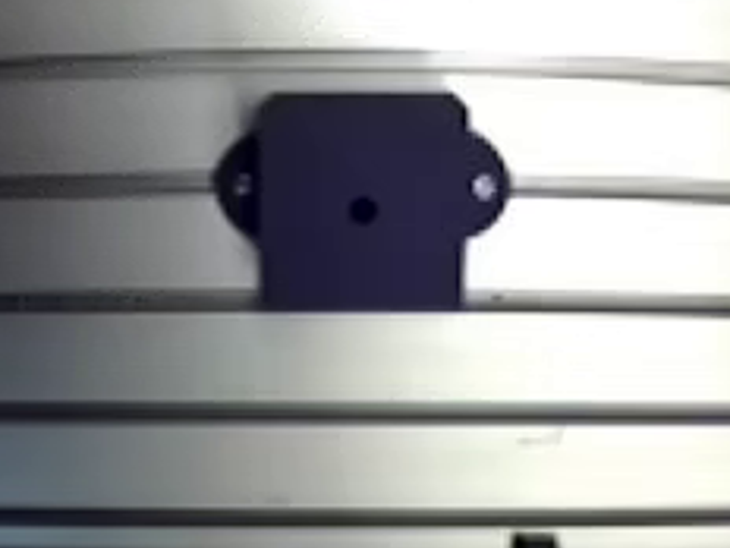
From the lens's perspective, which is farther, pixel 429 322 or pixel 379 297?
pixel 429 322

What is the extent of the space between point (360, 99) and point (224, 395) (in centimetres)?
14.3

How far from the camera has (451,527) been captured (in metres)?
0.534

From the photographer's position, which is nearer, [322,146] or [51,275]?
[322,146]

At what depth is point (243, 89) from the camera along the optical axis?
1.602ft

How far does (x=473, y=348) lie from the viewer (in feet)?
1.686

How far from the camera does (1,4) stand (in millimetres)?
478

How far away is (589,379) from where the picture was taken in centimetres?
51.7

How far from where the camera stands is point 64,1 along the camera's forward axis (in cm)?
47.9

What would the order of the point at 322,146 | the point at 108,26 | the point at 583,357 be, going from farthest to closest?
1. the point at 583,357
2. the point at 108,26
3. the point at 322,146

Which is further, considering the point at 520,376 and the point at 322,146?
the point at 520,376

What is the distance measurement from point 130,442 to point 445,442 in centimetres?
13.9

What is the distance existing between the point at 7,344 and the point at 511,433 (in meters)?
0.224

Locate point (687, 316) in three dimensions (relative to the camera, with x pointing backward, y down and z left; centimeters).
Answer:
(-51.3, 1.7, -14.0)

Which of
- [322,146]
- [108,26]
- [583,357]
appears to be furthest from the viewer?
[583,357]

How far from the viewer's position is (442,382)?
1.697ft

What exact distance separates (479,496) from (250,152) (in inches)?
7.15

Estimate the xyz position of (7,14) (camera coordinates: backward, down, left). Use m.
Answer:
(-0.480, -0.110, 0.148)

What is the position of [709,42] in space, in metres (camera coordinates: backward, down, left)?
(-0.484, -0.099, -0.142)

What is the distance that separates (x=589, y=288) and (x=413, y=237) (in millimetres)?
111

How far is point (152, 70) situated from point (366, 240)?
0.419 feet

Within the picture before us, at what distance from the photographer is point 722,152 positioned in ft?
1.624

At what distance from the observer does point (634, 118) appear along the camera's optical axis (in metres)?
0.491
